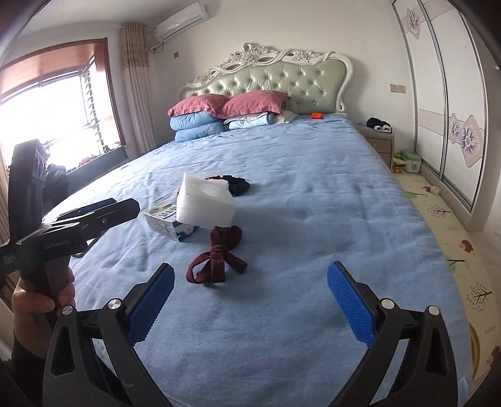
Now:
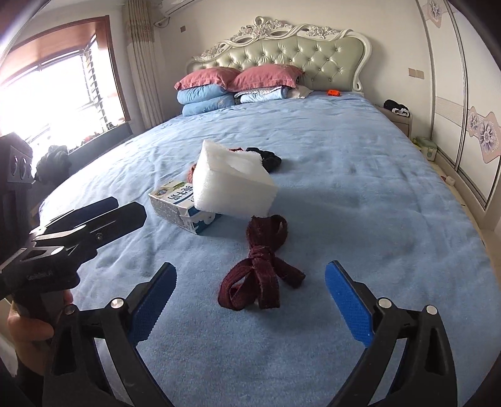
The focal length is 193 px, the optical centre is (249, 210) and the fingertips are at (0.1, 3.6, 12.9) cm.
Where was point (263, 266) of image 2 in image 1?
[216, 256]
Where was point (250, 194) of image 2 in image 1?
[215, 211]
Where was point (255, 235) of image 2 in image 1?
[215, 238]
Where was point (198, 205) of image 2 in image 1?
[178, 218]
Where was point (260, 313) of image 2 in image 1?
[213, 286]
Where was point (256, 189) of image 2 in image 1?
[220, 207]
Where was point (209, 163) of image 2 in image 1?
[186, 189]
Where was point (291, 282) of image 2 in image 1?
[237, 269]
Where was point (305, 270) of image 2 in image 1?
[249, 261]
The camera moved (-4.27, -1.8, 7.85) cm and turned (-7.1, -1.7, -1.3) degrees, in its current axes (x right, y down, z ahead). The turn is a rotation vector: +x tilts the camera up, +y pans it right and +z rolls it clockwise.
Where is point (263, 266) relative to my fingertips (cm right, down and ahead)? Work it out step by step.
Same point in image 1: (216, 256)
Lens distortion: small
Corrected for the turn = (216, 256) rotated by (7.1, 1.7, 1.3) degrees = (222, 231)
Shift in x = 222 - 263 = -41 px
Pixels from centre = 222 - 249 = -27 px
Depth = (focal length * move right - pixels from centre * move ahead) / shift = (193 * (-4.27) - (-27) * 7.85) / (-41) = (-824.11 - (-211.95)) / (-41) = -612.16 / (-41) = 14.9 cm
Right of the camera = (x - centre x) * depth / focal length = (263 - 249) * 14.9 / 193 = 1.1 cm
Down from the camera = (y - centre y) * depth / focal length = (266 - 210) * 14.9 / 193 = 4.3 cm
From the fingertips = (right, down, depth) - fingertips = (1.1, 4.3, 14.9) - (0.1, 3.6, 12.9) = (1.0, 0.7, 2.0) cm
Between the fingers? no
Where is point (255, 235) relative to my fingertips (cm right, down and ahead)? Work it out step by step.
Same point in image 1: (215, 238)
Lens distortion: small
Corrected for the turn = (215, 238) rotated by (7.1, 1.7, 1.3) degrees = (221, 213)
Shift in x = 221 - 255 = -34 px
Pixels from centre = 221 - 249 = -28 px
Depth = (focal length * move right - pixels from centre * move ahead) / shift = (193 * (-4.27) - (-28) * 7.85) / (-34) = (-824.11 - (-219.8)) / (-34) = -604.31 / (-34) = 17.8 cm
Right of the camera = (x - centre x) * depth / focal length = (255 - 249) * 17.8 / 193 = 0.6 cm
Down from the camera = (y - centre y) * depth / focal length = (235 - 210) * 17.8 / 193 = 2.3 cm
From the fingertips = (right, down, depth) - fingertips = (0.6, 2.3, 17.8) - (0.1, 3.6, 12.9) = (0.5, -1.3, 4.9) cm
Between the fingers? no
